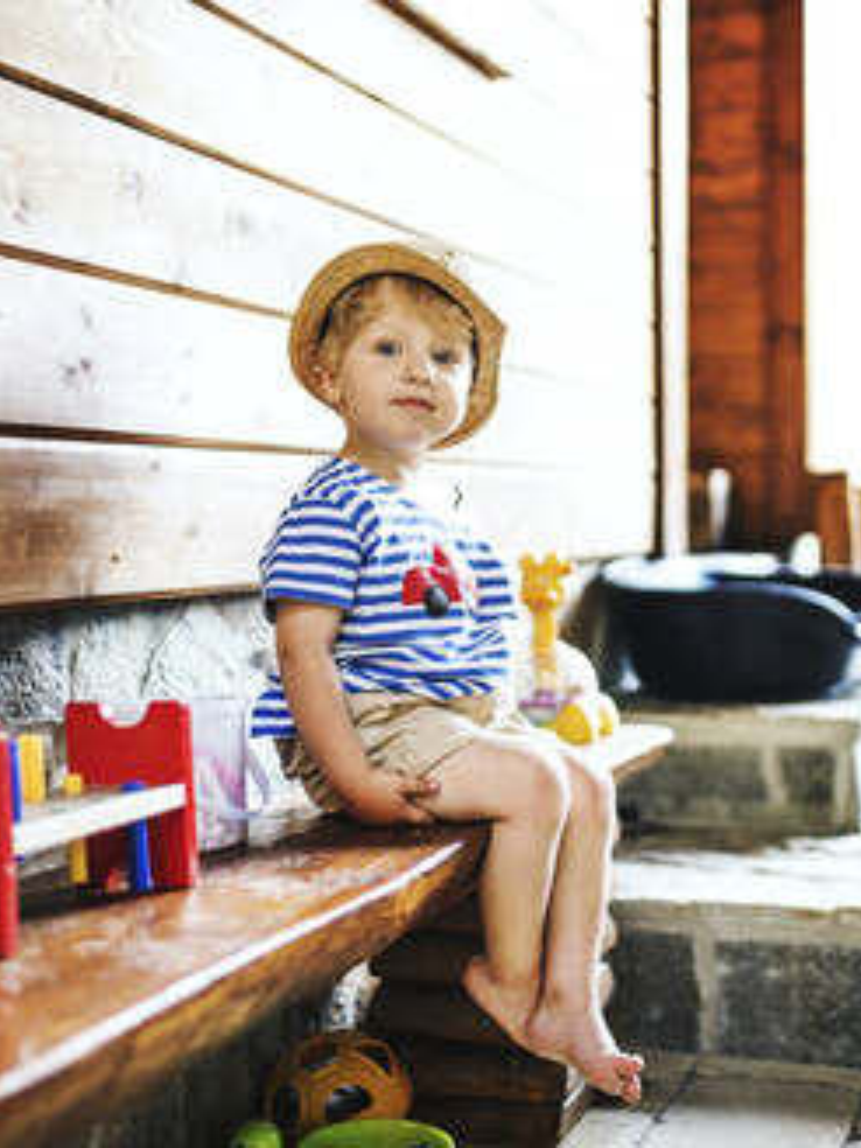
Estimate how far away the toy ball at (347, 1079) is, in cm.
237.5
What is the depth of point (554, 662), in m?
3.04
